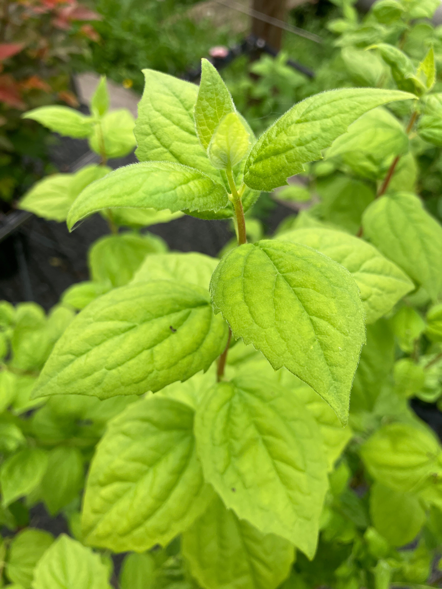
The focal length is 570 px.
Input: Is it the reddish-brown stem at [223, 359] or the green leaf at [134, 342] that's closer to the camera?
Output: The green leaf.
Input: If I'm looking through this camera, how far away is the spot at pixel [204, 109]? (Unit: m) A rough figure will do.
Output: 0.14 meters.
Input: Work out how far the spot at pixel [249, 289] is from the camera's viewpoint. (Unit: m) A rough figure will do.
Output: 0.13 meters.
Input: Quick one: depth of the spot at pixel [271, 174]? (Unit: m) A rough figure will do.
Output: 0.13 meters.
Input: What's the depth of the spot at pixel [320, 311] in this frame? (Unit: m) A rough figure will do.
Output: 0.13 meters.
